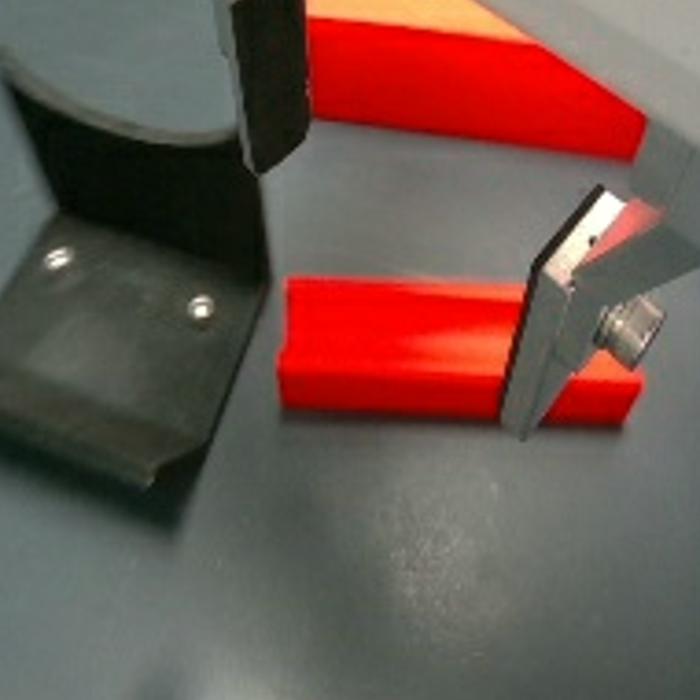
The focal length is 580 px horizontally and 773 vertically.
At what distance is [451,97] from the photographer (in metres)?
0.317

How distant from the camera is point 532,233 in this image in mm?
299

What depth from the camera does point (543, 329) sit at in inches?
4.74

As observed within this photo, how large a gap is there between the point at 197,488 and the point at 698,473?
0.209m

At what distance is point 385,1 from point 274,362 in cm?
15.8

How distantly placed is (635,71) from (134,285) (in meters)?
0.248

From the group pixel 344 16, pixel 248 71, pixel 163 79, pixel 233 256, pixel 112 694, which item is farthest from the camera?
pixel 163 79

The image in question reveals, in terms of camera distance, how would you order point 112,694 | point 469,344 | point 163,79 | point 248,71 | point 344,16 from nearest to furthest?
point 248,71, point 112,694, point 469,344, point 344,16, point 163,79

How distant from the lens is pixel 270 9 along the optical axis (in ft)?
0.500

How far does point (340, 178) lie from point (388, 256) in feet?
0.164

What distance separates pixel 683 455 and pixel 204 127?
0.280m

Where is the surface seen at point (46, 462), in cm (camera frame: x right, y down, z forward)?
(-12.7, 3.5, 24.2)

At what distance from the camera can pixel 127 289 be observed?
0.898 feet

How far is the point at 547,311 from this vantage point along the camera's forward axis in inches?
4.61

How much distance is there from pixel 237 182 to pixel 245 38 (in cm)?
9.3

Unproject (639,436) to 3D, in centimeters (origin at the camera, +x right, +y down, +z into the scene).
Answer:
(12.5, 2.8, 24.5)

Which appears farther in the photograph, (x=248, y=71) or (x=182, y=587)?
(x=182, y=587)

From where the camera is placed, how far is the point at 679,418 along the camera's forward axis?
9.78 inches

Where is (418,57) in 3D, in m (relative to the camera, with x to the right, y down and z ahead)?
(0.036, -0.117, 0.306)

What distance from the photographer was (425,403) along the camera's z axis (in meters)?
0.242

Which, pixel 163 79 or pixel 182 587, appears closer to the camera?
pixel 182 587

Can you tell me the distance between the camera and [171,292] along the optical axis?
0.273 m

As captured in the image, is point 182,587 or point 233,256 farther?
point 233,256
